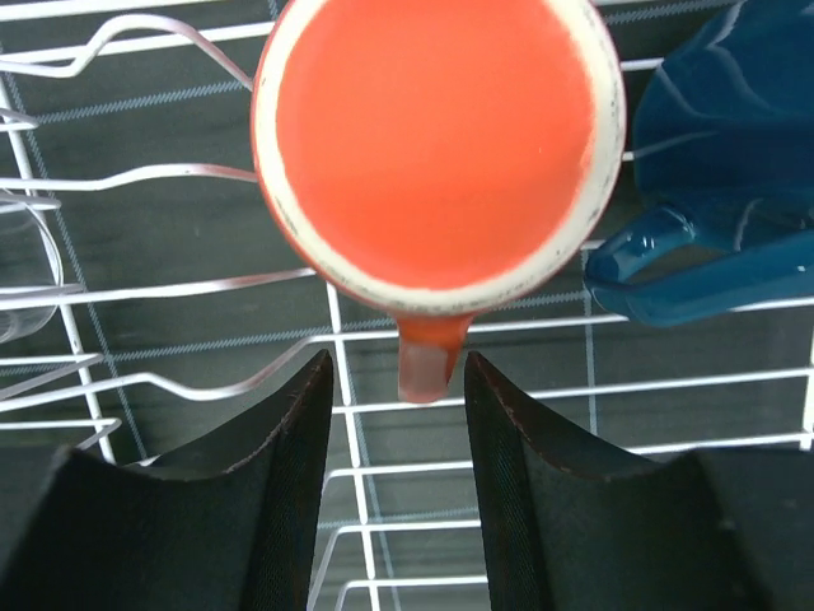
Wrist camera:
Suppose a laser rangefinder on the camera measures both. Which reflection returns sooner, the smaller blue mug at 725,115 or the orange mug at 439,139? The orange mug.
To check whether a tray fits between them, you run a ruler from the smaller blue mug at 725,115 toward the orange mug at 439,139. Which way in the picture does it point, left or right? Left.
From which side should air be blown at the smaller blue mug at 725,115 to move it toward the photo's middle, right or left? Right.
